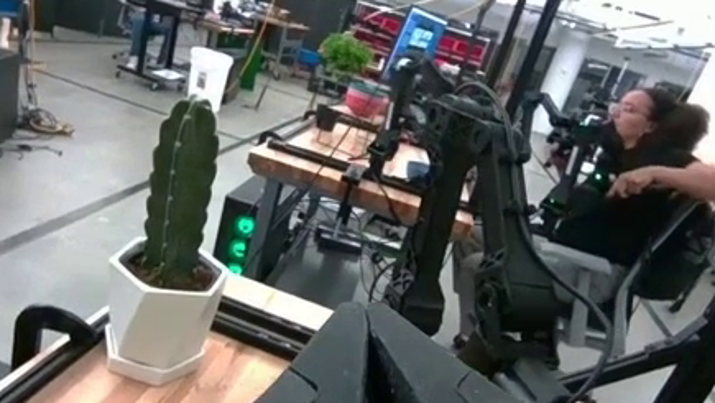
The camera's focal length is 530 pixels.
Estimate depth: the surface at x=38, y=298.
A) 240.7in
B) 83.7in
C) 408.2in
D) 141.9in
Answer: B)
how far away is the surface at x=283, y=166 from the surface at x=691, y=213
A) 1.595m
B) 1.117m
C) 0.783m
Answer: A)
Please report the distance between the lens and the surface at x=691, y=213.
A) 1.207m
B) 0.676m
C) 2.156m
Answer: C)
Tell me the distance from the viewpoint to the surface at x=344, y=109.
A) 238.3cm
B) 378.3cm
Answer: A)
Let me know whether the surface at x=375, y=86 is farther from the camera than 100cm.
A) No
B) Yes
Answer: B)
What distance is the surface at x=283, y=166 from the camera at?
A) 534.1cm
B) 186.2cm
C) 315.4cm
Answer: B)
